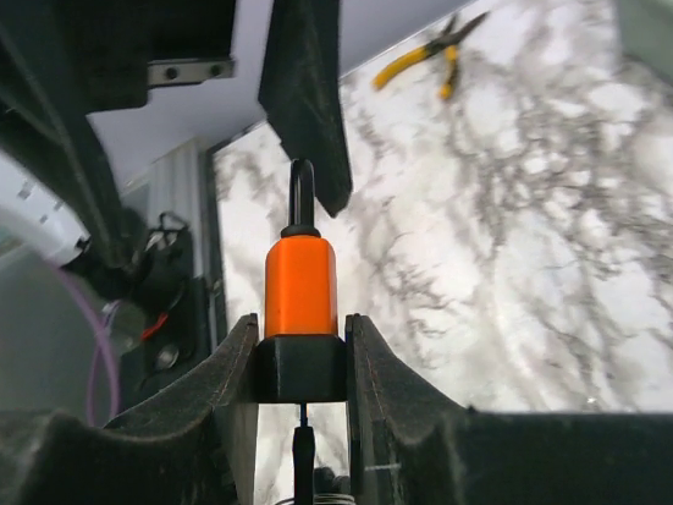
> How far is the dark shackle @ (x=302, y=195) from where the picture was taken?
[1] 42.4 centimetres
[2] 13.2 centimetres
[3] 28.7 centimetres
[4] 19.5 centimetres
2
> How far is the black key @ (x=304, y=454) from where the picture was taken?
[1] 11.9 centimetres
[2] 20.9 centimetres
1
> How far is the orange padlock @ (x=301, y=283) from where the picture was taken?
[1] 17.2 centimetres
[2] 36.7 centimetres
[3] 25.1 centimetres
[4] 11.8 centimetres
4
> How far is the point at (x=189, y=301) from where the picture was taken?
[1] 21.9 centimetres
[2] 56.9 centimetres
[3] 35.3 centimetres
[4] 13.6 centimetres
2
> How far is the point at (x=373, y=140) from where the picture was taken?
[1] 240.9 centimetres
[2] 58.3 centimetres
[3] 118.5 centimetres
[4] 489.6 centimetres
2
